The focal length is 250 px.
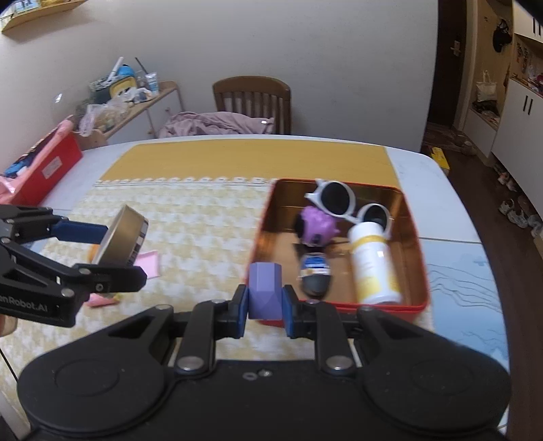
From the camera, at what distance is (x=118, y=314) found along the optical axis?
0.28m

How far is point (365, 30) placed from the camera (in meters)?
0.78

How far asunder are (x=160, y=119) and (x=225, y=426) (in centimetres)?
124.8

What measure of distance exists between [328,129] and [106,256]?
49.37 inches

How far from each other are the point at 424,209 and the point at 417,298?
211mm

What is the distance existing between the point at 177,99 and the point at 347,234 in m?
1.22

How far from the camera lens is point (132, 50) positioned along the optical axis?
0.96 m

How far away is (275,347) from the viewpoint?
0.25 meters

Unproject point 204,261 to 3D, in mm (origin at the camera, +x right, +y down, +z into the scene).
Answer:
(-84, 40, 337)

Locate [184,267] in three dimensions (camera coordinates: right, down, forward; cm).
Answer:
(-11.2, 4.9, 33.3)

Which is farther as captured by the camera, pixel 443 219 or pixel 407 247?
pixel 443 219

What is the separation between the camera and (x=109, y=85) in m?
0.82

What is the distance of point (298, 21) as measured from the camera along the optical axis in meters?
0.82

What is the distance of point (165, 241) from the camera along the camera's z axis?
37.1 cm

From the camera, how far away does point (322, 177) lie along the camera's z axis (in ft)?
1.46

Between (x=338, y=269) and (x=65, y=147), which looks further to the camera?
(x=65, y=147)

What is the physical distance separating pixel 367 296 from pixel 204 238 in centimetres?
24.1

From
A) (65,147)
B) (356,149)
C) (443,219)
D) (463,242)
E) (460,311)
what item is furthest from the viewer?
(65,147)

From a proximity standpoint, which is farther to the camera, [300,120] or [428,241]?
[300,120]

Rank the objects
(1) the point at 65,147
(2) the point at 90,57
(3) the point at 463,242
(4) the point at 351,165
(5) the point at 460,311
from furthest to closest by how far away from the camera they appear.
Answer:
(2) the point at 90,57, (1) the point at 65,147, (4) the point at 351,165, (3) the point at 463,242, (5) the point at 460,311

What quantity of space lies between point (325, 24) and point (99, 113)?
99.2 centimetres

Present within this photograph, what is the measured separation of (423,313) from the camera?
0.25m

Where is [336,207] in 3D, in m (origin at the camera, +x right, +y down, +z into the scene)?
(0.086, -0.030, 0.303)
